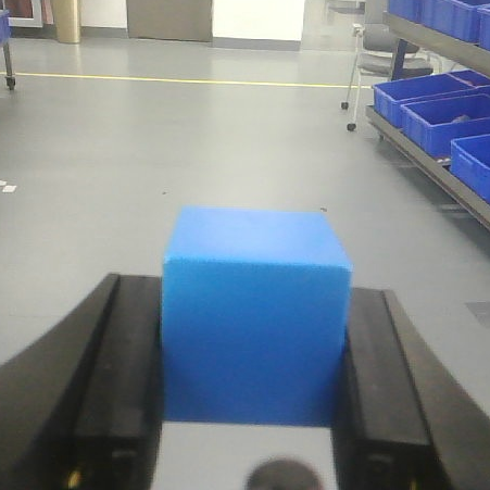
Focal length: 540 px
In the real world, how wide is the small matte blue cube in millimetres? Answer: 33
Tell me how far into the scene the small matte blue cube sits, measured from the camera. Use millimetres. Answer: 92
